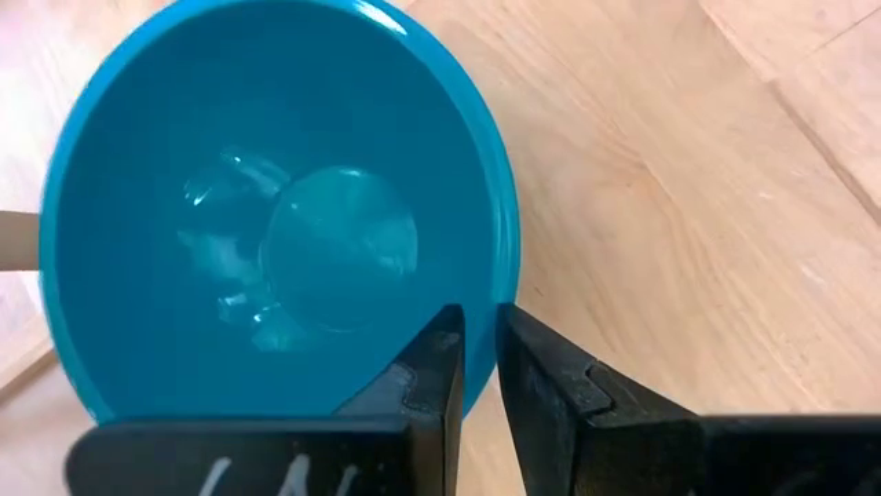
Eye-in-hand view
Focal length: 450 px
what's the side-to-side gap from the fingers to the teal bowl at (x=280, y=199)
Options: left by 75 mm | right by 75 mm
left by 75 mm
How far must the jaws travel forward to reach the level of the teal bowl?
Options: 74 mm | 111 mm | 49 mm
74 mm
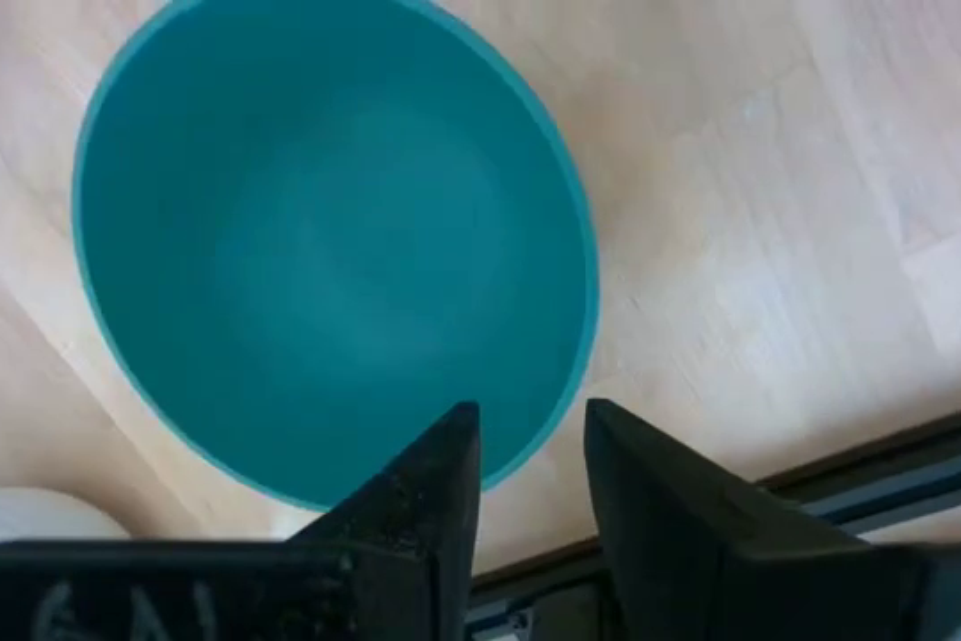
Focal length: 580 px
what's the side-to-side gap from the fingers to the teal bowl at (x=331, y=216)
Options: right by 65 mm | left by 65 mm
left by 65 mm
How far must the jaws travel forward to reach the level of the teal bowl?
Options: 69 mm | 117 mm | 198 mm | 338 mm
117 mm
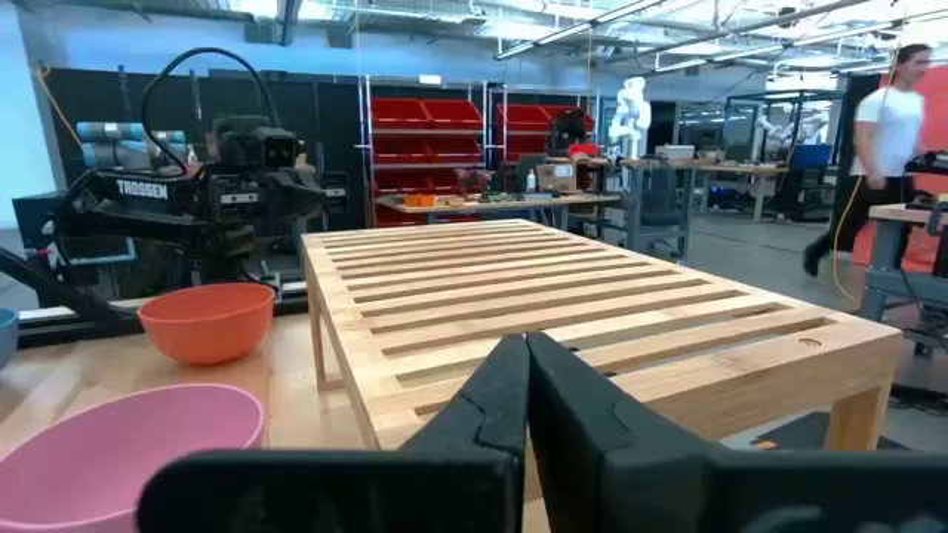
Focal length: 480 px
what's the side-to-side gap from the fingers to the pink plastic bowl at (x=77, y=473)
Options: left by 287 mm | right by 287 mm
left by 287 mm
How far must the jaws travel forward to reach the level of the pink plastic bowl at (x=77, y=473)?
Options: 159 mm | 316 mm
159 mm
